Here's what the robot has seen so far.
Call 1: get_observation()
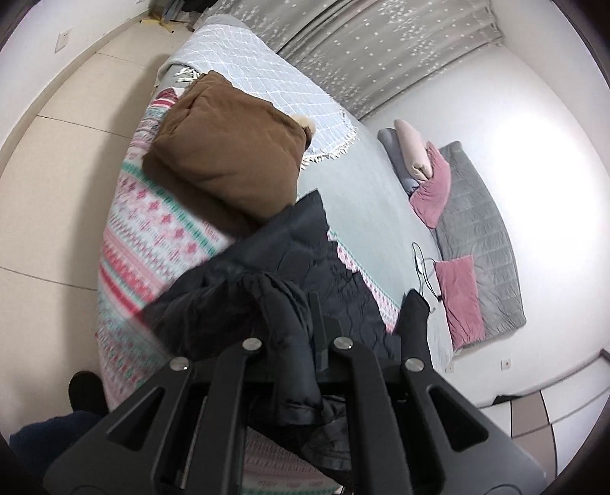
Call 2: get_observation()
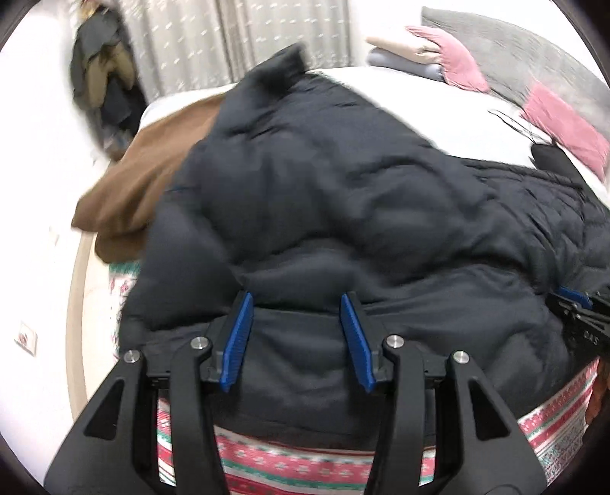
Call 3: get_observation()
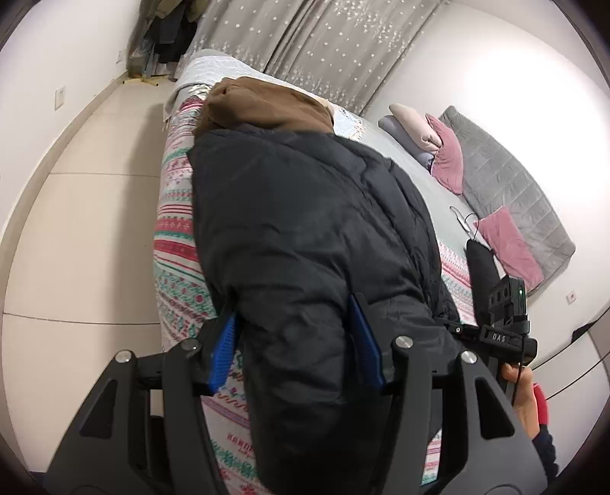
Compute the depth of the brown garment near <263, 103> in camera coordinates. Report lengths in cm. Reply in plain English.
Close to 32.7 centimeters.
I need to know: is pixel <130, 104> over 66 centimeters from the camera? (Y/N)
Y
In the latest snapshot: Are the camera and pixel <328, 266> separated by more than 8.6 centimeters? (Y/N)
Y
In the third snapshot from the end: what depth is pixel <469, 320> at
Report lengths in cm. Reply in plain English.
129.7 centimeters from the camera.
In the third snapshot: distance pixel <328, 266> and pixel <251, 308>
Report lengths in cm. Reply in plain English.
Roughly 4.3 centimeters.
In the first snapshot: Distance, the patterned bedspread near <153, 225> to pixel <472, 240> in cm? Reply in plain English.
Roughly 204.6 centimeters.
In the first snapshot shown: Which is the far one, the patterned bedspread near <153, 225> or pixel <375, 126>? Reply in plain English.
Pixel <375, 126> is the more distant one.
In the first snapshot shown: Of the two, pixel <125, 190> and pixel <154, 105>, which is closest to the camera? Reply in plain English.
Closer: pixel <125, 190>
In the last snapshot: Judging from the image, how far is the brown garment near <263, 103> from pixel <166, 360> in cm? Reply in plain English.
Around 37.1 centimeters.
